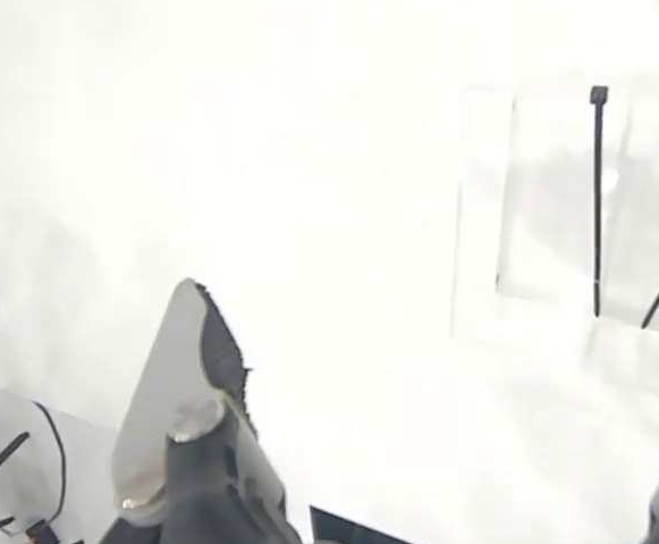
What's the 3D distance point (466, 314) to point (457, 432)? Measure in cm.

Approx. 6.7 cm.

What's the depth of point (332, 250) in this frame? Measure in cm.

Approx. 26.7 cm.

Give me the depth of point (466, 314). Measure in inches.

Approx. 9.1 in.

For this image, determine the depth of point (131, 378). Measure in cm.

Approx. 41.8 cm.

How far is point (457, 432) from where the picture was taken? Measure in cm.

Approx. 25.5 cm.

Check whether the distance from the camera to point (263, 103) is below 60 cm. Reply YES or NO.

YES.

